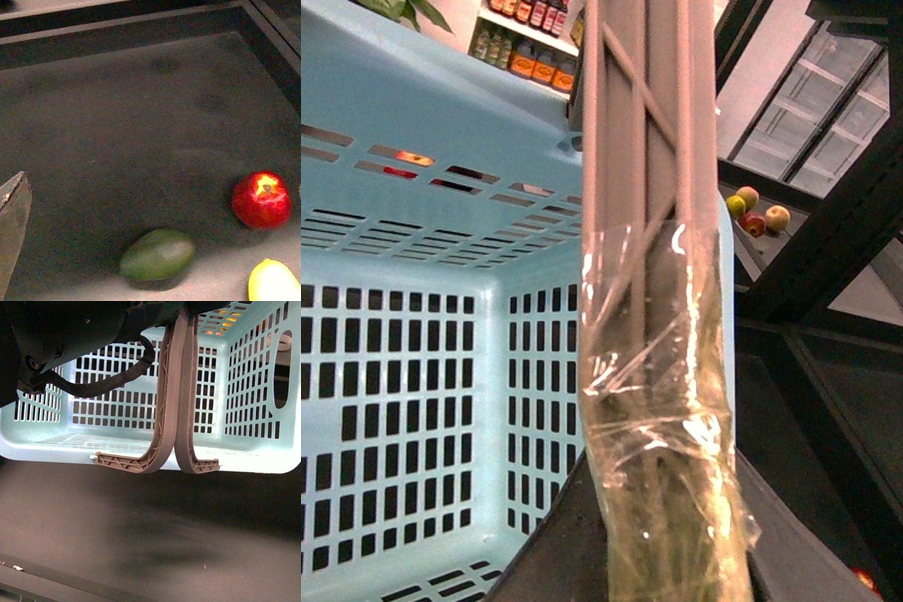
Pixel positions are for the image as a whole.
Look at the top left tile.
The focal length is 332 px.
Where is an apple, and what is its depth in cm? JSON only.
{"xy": [262, 199], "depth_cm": 43.6}
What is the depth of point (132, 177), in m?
0.530
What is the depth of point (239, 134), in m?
0.577
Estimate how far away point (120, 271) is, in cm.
43.3
